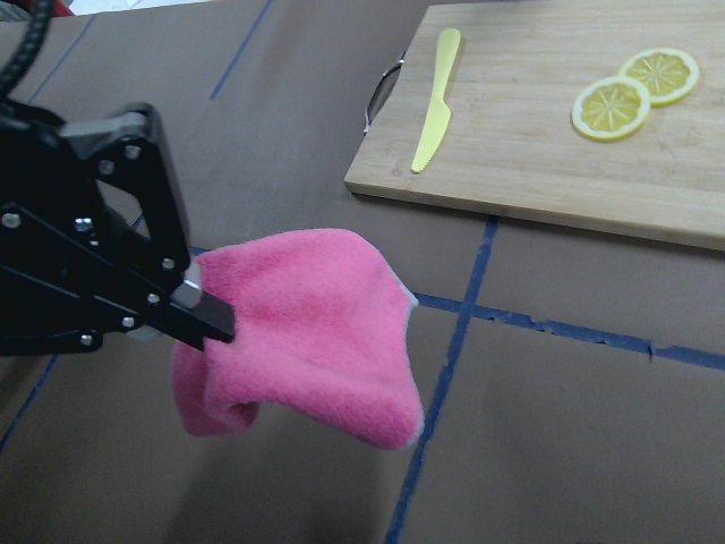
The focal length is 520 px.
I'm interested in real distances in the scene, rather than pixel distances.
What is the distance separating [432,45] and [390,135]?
0.397ft

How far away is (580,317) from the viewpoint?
36.5cm

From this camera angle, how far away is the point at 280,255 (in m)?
0.29

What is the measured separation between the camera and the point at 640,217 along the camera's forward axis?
371 millimetres

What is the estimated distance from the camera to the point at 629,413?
1.071ft

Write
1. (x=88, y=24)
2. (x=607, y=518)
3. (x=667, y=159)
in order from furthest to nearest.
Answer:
(x=88, y=24) → (x=667, y=159) → (x=607, y=518)

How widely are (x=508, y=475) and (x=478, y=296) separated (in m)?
0.13

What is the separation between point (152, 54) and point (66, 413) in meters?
0.53

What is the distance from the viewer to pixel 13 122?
172mm

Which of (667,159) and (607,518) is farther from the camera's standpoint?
(667,159)

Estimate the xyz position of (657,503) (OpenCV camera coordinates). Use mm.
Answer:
(168, 133, 298)

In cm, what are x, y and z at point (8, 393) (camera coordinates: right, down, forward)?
(-35.9, 12.5, 52.7)

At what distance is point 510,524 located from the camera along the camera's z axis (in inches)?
12.56

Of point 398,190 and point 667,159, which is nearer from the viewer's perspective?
point 667,159

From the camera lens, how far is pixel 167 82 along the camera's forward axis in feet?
2.36

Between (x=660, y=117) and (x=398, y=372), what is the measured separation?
298 millimetres

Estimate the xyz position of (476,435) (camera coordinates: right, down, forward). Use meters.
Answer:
(0.075, 0.111, 0.351)

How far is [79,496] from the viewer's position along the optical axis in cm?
43.7

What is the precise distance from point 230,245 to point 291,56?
0.27 meters

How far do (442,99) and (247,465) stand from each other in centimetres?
36.2

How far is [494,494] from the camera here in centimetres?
33.0

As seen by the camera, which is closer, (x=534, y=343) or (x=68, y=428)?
(x=534, y=343)

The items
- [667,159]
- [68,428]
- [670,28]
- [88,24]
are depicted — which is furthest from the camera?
[88,24]
